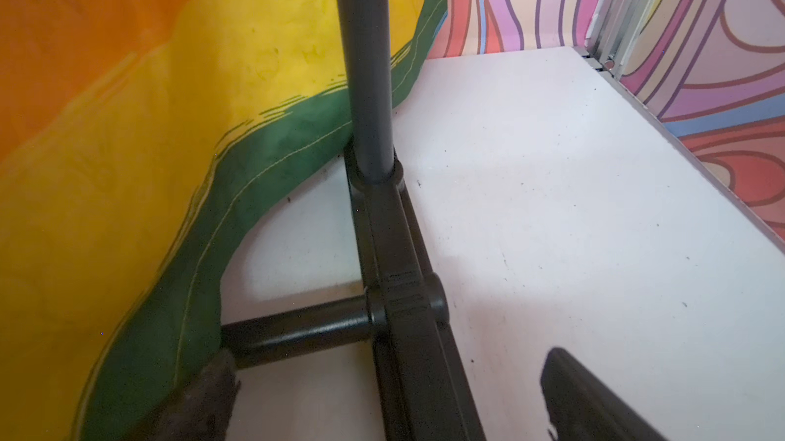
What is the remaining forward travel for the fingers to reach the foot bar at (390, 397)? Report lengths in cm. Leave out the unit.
2.0
